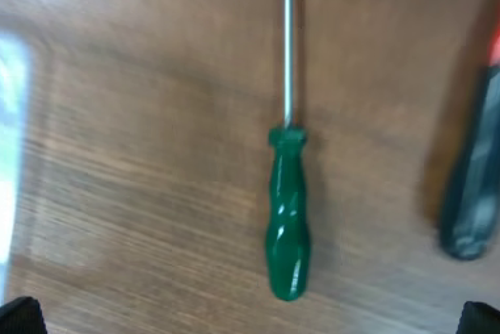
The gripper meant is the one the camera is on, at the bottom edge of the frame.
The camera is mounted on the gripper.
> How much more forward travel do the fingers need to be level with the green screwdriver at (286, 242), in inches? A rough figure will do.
approximately 3 in
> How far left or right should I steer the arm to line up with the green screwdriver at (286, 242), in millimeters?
14 mm right
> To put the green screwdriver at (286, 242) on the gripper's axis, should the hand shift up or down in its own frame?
down
